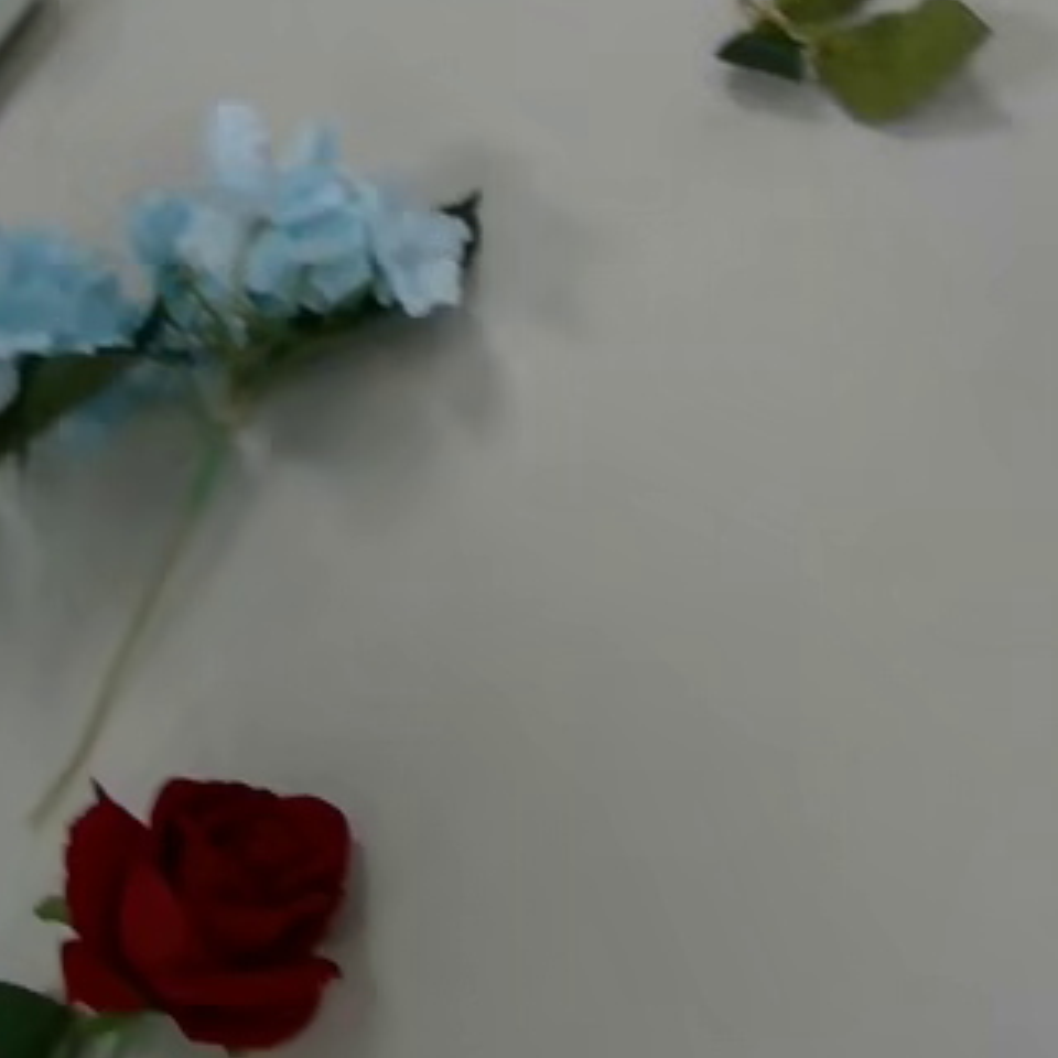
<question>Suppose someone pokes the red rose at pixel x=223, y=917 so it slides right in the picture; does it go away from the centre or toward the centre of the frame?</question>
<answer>toward the centre</answer>
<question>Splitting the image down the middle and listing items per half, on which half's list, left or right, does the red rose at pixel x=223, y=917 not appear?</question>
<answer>right</answer>
